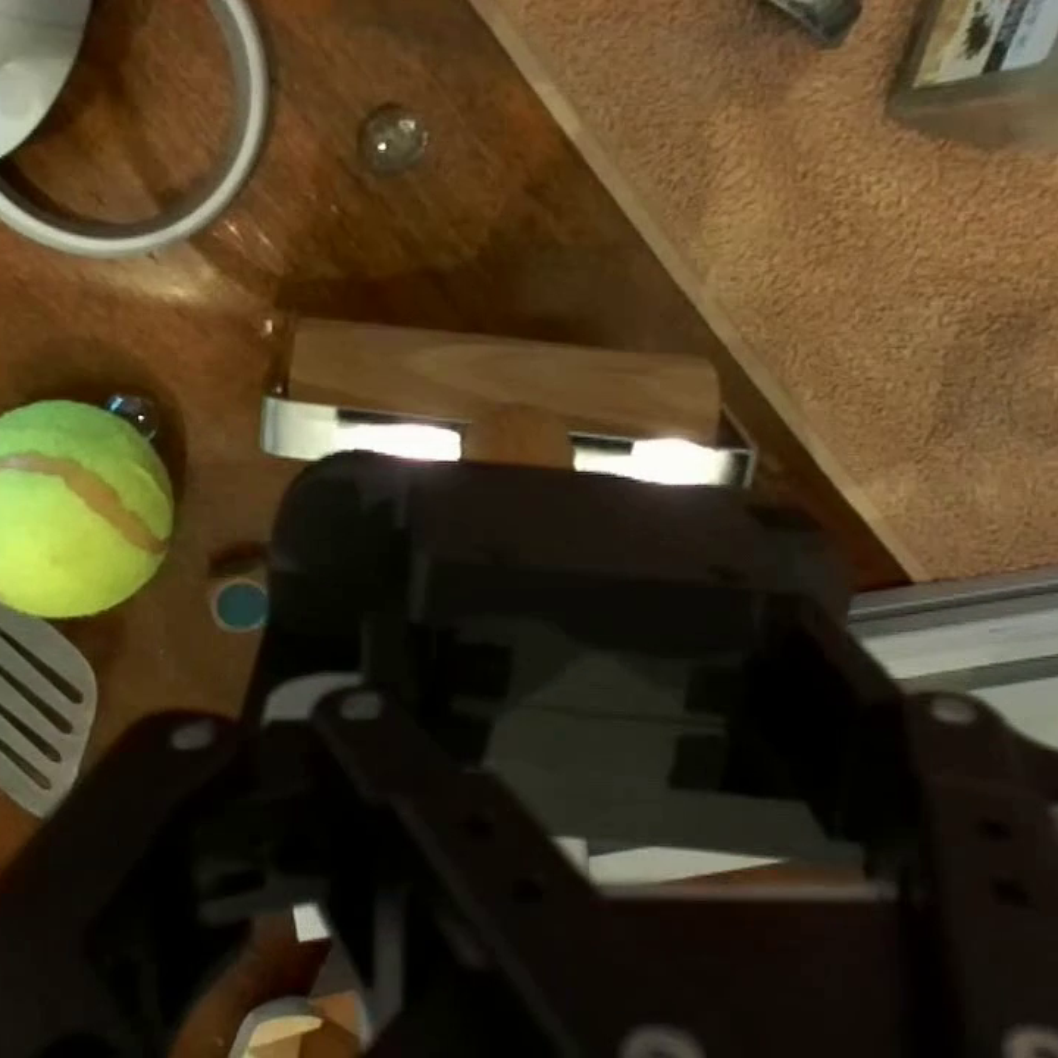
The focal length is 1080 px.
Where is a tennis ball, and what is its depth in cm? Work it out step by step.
Location: (60, 501)
Endpoints: (59, 401), (59, 617)
Size in pixels = 617 - 401 = 216 px
Physical size ~ 6.1 cm
Depth = focal length * physical size / size in pixels = 1080 * 6.1 / 216 = 30.5 cm
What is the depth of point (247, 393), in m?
0.347
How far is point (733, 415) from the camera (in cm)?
36.5
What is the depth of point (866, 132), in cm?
34.0
